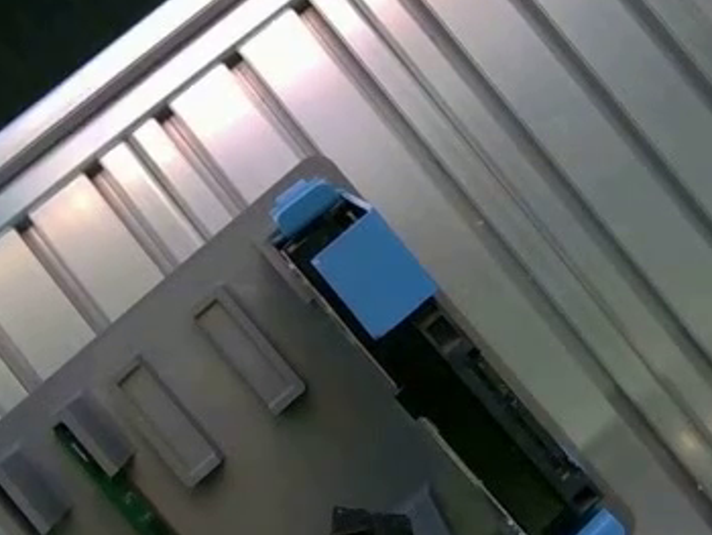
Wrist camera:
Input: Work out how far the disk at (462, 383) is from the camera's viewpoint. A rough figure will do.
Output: 21 cm
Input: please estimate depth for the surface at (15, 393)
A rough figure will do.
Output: 35 cm
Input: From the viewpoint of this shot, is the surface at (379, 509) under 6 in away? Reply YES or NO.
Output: NO
